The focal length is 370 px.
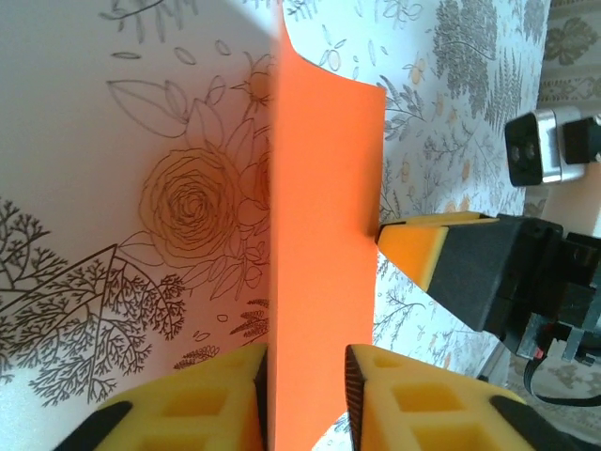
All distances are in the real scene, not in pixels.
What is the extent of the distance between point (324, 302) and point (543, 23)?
0.552 m

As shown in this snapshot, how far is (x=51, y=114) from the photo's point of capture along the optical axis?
91 mm

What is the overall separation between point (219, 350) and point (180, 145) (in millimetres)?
80

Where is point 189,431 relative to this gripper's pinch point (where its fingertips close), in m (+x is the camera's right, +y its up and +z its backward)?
(-0.020, 0.002, 0.036)

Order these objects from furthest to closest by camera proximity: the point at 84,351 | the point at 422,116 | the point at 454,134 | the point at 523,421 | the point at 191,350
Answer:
the point at 454,134 → the point at 422,116 → the point at 191,350 → the point at 84,351 → the point at 523,421

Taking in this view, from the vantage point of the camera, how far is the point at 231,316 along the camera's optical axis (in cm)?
14.7

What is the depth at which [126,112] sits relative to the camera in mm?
104

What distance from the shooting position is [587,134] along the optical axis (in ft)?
0.594

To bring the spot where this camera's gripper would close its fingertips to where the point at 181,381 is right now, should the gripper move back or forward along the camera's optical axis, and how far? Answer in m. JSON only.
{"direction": "back", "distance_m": 0.023}

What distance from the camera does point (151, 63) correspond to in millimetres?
108

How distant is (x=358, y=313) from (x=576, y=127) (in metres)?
0.150

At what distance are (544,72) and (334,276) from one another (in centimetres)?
62.0

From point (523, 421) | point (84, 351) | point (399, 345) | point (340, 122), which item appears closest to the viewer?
point (523, 421)

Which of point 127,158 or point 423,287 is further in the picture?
point 423,287

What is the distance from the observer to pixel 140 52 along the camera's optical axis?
0.344 ft

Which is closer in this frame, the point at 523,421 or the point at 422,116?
the point at 523,421

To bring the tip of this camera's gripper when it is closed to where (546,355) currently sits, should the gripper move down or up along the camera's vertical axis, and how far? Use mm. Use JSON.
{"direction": "down", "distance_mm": 29}

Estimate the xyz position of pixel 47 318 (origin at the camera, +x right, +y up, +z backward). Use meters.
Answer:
(-0.069, -0.025, -0.097)

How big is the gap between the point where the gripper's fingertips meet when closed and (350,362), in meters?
0.014

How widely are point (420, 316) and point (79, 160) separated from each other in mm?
279

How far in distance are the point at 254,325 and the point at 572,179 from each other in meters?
0.178

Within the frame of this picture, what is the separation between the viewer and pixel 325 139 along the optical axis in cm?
16.9

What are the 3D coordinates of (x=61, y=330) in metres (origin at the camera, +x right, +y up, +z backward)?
(-0.067, -0.029, -0.100)

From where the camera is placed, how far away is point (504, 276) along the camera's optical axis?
0.183m

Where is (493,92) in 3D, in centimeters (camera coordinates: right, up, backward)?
(19.5, 13.7, -37.3)

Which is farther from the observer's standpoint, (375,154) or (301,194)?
(375,154)

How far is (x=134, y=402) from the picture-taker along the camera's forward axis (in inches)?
2.49
